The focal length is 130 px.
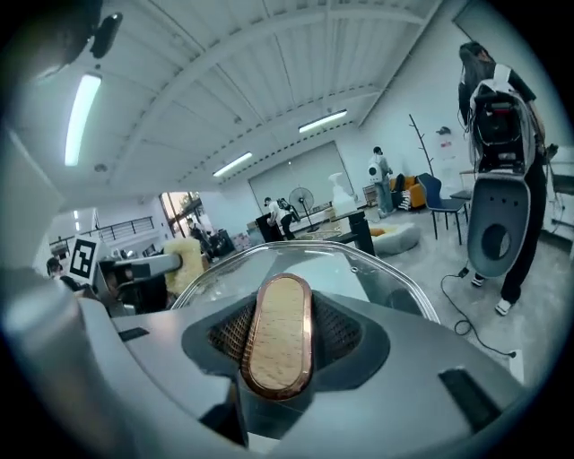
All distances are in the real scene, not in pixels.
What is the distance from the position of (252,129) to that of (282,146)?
66.99 inches

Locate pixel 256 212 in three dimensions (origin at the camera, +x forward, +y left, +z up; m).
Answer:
(4.888, 1.086, 0.502)

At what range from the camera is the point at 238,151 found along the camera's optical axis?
323.8cm

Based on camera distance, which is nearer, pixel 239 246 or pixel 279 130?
pixel 279 130

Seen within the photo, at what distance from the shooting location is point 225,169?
331.8cm

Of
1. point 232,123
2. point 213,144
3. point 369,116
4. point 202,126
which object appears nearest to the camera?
point 202,126

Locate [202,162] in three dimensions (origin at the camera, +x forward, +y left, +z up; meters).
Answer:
(2.988, 2.176, 1.652)

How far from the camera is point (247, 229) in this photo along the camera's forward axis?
4.947 m

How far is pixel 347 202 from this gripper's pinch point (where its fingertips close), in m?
0.403

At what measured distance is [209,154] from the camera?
281.0 cm

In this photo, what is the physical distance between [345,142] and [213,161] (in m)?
4.110

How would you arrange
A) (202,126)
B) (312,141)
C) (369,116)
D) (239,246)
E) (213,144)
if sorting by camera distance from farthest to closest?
(239,246), (312,141), (369,116), (213,144), (202,126)

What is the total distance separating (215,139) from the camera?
2393 millimetres

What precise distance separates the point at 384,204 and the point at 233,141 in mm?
3826

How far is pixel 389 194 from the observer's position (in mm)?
2665

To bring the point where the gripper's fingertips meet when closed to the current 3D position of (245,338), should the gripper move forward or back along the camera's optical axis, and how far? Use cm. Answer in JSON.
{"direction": "back", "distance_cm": 3.6}

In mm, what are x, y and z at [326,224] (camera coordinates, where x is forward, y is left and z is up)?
(4145, -1232, 63)

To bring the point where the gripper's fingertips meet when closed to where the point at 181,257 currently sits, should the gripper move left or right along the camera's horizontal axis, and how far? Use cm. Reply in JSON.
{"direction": "left", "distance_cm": 15.2}

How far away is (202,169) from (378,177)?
176.42 inches

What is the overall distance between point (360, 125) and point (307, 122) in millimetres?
2088

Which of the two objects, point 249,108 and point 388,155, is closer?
point 249,108

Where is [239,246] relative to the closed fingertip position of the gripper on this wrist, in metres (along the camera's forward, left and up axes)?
(4.727, 1.752, -0.702)

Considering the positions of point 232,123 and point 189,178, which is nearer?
point 232,123

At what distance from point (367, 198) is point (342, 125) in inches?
102.90

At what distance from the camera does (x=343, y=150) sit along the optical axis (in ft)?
13.063

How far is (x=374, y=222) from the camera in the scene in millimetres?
2626

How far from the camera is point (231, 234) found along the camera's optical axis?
5.113 meters
